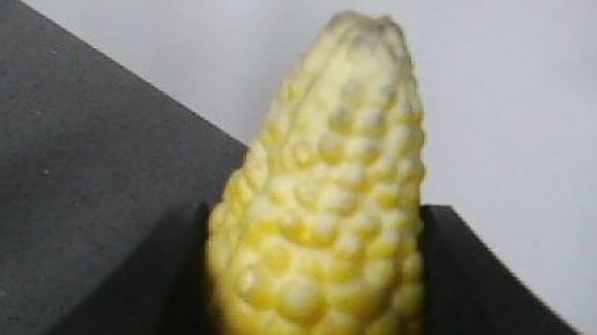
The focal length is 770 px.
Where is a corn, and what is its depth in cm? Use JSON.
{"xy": [312, 229], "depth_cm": 10.0}
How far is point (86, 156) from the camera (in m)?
0.72
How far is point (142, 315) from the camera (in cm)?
8.4
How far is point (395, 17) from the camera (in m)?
0.62
